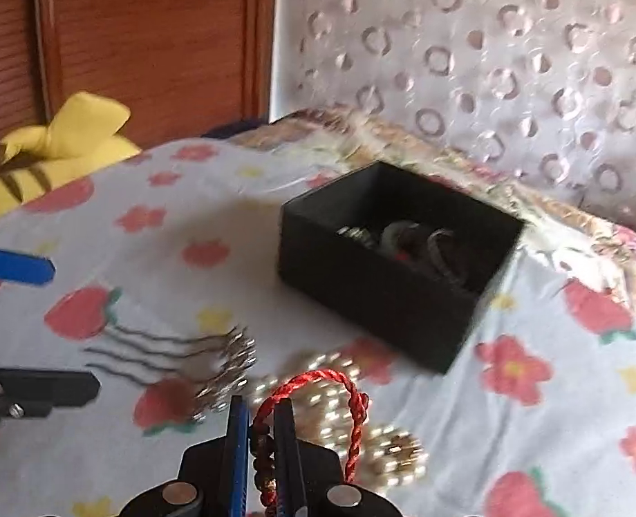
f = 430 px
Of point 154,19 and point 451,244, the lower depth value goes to point 451,244.
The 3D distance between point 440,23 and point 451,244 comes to 1893 millimeters.
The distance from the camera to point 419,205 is 329 millimeters.
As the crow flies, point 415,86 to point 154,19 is 1422 millimeters.
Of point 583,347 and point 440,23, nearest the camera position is point 583,347.
